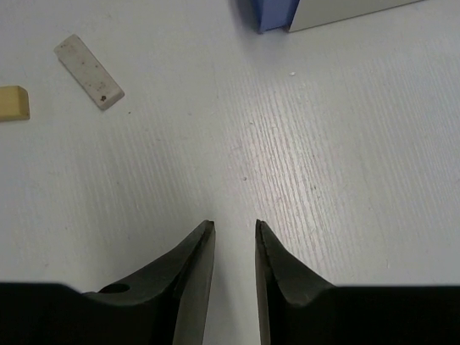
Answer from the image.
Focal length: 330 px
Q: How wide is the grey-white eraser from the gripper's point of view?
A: That'd be about 0.8 in.
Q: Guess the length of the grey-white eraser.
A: Maybe 2.3 in.
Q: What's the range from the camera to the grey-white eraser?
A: The grey-white eraser sits about 9.5 in away.
